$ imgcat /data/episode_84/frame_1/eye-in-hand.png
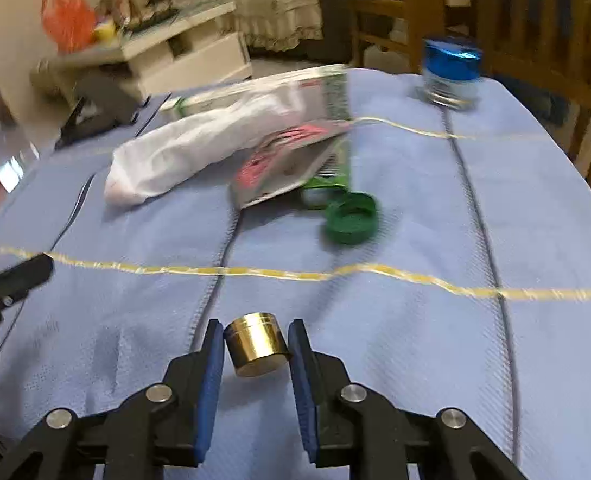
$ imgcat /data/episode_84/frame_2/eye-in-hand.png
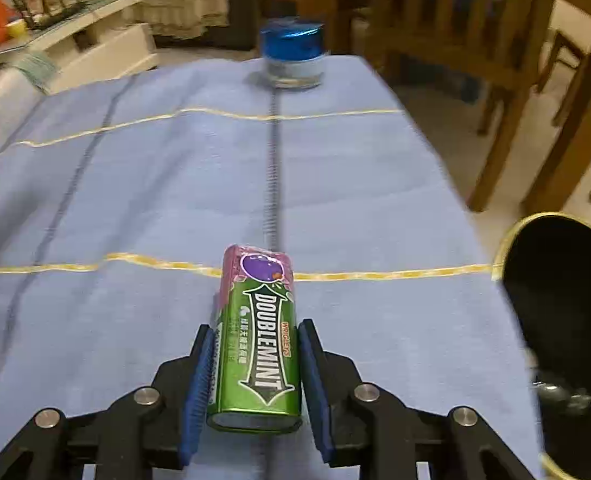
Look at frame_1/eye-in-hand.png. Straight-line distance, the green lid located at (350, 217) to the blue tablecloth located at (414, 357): 3.4 inches.
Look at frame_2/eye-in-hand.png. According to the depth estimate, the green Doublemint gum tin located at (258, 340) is 4.3 inches from the camera.
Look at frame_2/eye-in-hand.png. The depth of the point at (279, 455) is 4.6 inches.
